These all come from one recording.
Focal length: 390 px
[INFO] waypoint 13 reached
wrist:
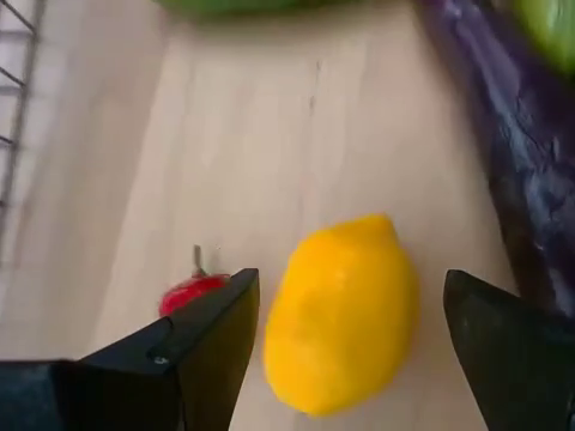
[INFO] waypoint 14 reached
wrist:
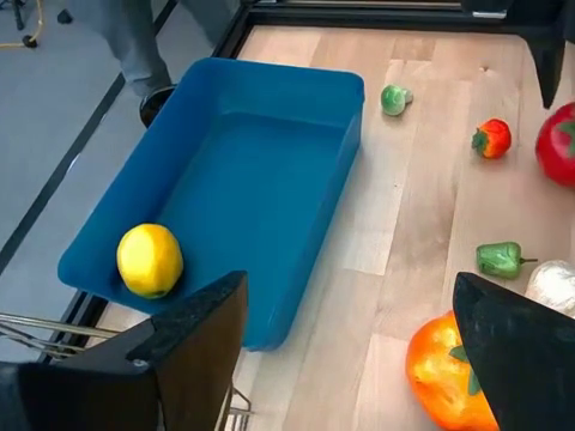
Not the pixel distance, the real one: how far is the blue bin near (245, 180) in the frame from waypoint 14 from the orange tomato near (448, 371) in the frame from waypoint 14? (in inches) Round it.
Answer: 10 inches.
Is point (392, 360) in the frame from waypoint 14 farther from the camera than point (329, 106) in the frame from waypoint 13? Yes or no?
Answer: Yes.
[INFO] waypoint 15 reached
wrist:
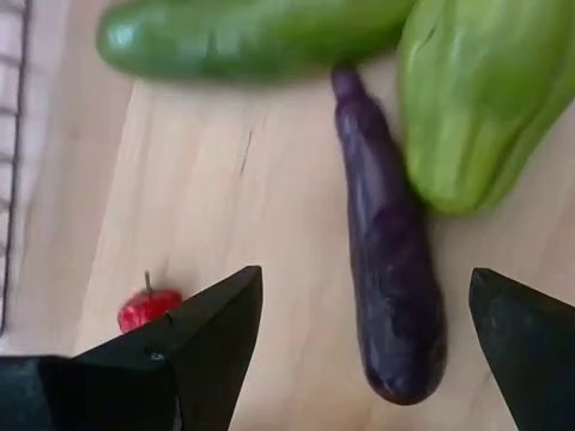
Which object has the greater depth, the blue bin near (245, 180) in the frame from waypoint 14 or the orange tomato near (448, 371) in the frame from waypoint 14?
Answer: The blue bin.
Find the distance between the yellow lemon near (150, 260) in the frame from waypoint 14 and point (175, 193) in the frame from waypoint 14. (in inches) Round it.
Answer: 4 inches.
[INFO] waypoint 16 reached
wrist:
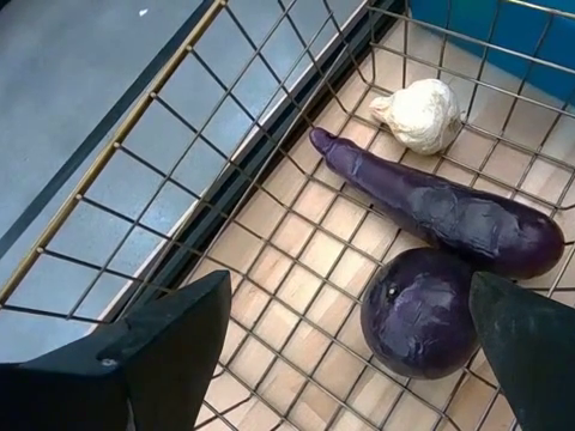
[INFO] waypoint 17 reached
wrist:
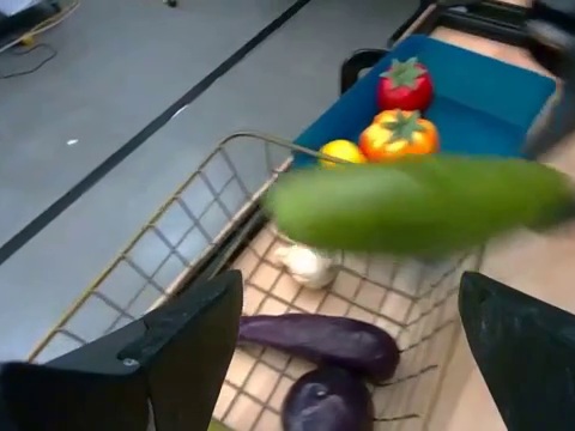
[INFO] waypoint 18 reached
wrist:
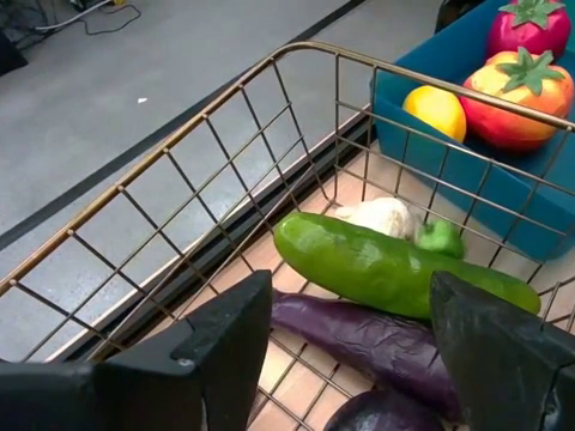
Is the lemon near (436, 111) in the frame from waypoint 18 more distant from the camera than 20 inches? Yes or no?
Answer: No.
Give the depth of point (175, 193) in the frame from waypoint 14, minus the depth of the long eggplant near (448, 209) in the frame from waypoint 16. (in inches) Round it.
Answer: 8 inches.
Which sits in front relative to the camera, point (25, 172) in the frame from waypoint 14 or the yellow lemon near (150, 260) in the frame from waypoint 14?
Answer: The yellow lemon near (150, 260) in the frame from waypoint 14.
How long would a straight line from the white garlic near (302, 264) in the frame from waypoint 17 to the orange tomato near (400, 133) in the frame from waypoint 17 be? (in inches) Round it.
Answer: 7 inches.
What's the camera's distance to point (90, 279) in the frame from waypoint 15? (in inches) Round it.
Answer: 10 inches.
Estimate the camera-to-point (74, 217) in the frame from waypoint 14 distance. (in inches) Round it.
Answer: 63 inches.
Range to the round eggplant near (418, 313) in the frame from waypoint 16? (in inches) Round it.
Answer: 7 inches.
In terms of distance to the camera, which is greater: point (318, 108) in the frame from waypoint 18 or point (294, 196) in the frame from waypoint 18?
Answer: Point (318, 108) in the frame from waypoint 18.
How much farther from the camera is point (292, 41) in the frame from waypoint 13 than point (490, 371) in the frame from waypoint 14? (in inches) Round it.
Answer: 4 inches.
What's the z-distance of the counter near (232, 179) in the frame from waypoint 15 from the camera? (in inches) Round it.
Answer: 8 inches.
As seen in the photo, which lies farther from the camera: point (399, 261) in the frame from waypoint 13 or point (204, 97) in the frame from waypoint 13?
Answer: Point (204, 97) in the frame from waypoint 13.
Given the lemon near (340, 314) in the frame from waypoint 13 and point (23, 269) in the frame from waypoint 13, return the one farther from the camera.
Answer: Point (23, 269) in the frame from waypoint 13.
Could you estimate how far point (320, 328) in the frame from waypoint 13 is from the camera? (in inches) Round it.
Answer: 5 inches.
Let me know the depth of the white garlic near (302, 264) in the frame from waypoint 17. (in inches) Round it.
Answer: 14 inches.
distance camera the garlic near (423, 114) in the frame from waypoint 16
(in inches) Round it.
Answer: 9 inches.
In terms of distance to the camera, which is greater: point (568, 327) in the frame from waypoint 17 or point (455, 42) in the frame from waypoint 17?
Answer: Point (455, 42) in the frame from waypoint 17.
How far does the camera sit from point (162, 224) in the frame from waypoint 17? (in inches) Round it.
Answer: 59 inches.
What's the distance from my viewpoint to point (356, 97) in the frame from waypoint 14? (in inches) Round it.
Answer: 14 inches.
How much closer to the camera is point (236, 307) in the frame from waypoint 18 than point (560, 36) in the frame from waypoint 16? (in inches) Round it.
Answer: 5 inches.
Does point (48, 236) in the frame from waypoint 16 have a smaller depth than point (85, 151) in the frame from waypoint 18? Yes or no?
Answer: Yes.
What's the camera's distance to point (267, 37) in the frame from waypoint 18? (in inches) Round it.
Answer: 80 inches.
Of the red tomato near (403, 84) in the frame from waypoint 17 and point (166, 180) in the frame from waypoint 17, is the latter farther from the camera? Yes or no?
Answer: Yes.
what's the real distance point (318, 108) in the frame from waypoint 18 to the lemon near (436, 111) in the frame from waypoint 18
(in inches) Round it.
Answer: 55 inches.
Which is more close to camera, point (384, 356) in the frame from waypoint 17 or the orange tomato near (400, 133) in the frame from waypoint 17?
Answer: Point (384, 356) in the frame from waypoint 17.
